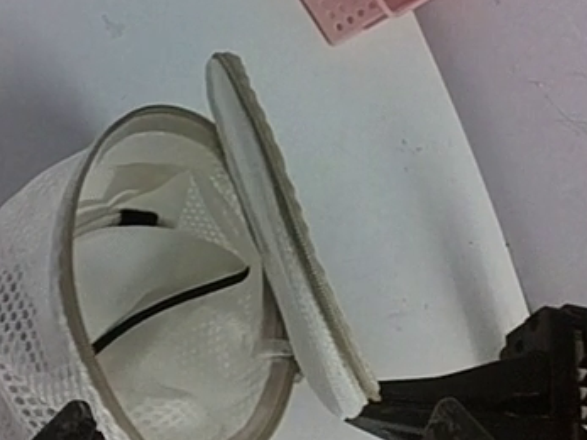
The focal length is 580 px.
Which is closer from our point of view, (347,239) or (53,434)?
(53,434)

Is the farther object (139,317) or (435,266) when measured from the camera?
(435,266)

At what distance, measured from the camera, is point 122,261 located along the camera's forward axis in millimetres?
264

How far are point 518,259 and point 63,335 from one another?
71.7cm

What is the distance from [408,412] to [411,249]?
1.216ft

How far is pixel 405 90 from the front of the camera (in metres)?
0.659

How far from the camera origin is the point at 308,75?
21.25 inches

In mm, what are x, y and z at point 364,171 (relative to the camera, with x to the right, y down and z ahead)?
(69, -46, 556)

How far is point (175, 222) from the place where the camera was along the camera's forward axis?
27.8 centimetres

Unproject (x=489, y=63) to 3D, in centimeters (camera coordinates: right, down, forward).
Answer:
(26.9, -20.6, 73.6)

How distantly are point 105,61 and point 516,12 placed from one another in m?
0.556

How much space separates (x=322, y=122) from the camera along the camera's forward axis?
1.751 ft

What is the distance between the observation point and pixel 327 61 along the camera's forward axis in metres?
0.568

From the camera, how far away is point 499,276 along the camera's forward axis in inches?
27.32

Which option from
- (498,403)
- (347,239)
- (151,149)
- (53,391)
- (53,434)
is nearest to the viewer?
(53,434)

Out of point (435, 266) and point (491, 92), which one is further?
point (491, 92)

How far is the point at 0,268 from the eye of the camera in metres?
0.195

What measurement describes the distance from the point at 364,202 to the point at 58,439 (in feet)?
1.563

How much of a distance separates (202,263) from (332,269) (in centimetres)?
21.9

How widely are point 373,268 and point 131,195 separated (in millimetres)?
306

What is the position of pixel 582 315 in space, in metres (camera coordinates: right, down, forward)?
(0.129, 0.046, 0.235)

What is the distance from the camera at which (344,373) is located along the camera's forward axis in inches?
7.68

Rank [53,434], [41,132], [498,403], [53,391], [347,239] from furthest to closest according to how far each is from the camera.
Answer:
[347,239] → [41,132] → [498,403] → [53,391] → [53,434]
